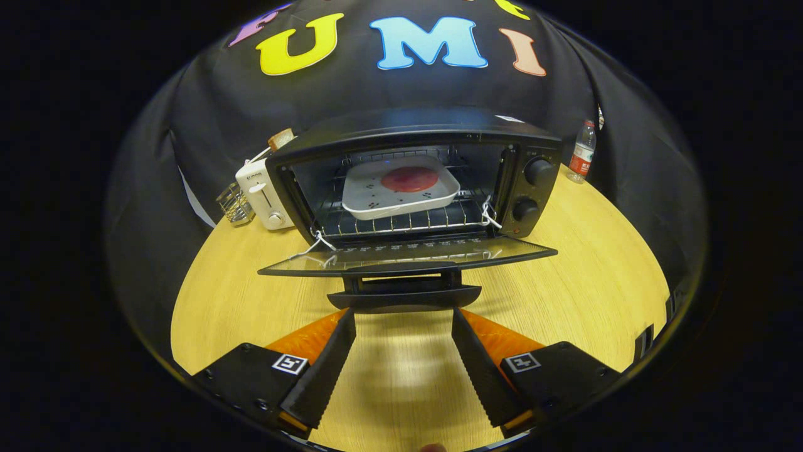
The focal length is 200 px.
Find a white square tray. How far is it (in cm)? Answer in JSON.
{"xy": [370, 201], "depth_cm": 23.7}
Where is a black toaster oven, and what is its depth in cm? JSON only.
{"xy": [414, 135], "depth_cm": 14.1}
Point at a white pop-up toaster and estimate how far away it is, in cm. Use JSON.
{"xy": [263, 193], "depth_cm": 25.5}
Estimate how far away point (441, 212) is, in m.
0.235
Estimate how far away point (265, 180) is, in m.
0.243
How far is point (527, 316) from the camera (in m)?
0.174
